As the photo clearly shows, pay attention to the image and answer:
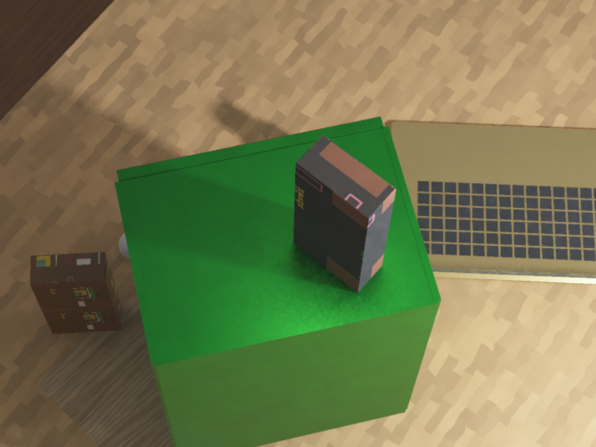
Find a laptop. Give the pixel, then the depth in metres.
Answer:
[503,200], 1.837 metres

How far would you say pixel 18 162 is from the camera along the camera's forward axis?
186.7 cm

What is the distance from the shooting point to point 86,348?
5.747 ft

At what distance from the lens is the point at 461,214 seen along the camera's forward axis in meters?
1.827

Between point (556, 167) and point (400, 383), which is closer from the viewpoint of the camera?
point (400, 383)

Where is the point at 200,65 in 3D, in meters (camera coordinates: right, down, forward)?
(-0.144, -0.233, 1.937)

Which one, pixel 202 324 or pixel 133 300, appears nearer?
pixel 202 324

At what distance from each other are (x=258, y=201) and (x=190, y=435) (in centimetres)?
34.0

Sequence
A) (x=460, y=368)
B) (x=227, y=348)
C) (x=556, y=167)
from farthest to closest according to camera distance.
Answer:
1. (x=556, y=167)
2. (x=460, y=368)
3. (x=227, y=348)

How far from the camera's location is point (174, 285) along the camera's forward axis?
136.6 cm

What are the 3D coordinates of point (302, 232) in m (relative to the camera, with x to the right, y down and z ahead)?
(0.004, 0.009, 1.346)

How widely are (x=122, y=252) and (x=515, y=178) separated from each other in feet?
1.834

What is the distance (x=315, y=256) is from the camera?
1372 mm

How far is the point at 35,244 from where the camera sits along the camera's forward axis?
181.4 cm

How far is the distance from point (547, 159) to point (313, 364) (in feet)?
1.942

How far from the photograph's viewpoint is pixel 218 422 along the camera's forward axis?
155.9 cm

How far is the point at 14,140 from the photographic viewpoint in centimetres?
188.1

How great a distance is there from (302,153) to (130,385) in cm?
47.3
